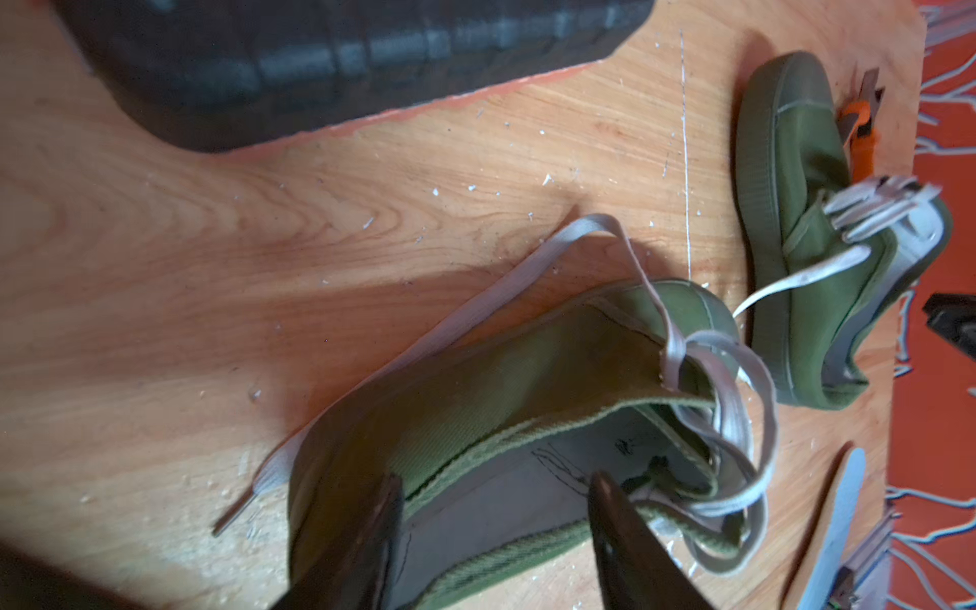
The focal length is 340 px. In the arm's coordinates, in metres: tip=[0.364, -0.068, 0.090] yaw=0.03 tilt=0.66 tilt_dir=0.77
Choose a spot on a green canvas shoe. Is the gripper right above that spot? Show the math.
Green canvas shoe: at (842, 242)
Spot straight below the gripper: (467, 461)
Error right in the picture ≈ 0.290 m
Error up in the picture ≈ 0.078 m
Picture right, in the arm's axes = (cos(yaw), sin(yaw)) = (cos(0.03), sin(0.03)) = (1.000, 0.030)
Picture up, in the arm's axes = (-sin(yaw), cos(yaw)) = (-0.030, 1.000)
Move = error right × picture right + error up × picture up = 0.290 × (1.000, 0.030) + 0.078 × (-0.030, 1.000) = (0.288, 0.087) m
Goal = tip + move = (0.364, -0.068) + (0.288, 0.087) = (0.652, 0.019) m
Distance to move = √(0.288² + 0.087²) = 0.301 m
Lined up (within 0.02 m)? 0.301 ≥ 0.02, so no
